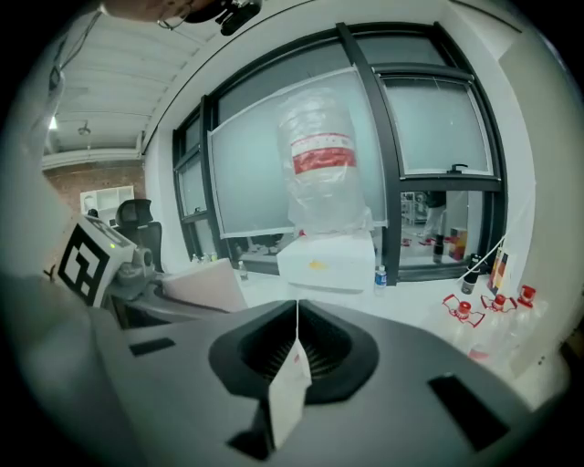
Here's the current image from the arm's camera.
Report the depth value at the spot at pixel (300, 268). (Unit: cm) 40.4
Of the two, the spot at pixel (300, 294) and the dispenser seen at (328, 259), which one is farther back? spot at pixel (300, 294)
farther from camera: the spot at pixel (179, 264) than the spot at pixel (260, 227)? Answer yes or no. yes
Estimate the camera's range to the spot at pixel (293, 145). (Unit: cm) 36.2
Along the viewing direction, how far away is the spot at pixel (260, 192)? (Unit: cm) 113.7
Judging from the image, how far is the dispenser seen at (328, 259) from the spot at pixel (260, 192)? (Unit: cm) 96.4
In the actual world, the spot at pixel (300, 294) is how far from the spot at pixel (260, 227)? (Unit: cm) 89.4
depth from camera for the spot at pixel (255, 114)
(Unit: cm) 97.5
